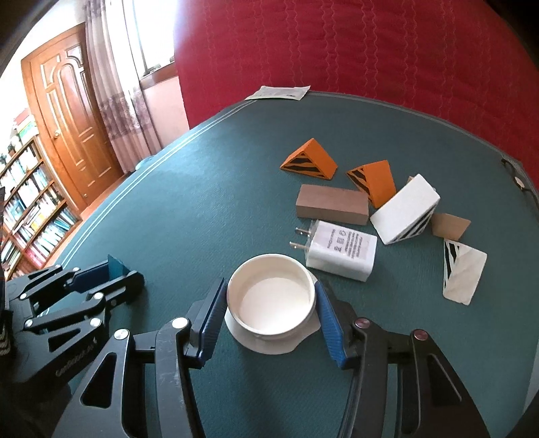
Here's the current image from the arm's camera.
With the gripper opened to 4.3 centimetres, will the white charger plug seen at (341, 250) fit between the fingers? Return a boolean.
true
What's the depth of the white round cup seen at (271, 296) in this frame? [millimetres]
117
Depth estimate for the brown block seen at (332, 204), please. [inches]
6.4
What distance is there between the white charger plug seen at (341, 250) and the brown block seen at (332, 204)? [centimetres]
5.1
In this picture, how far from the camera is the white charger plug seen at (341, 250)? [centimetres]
12.6
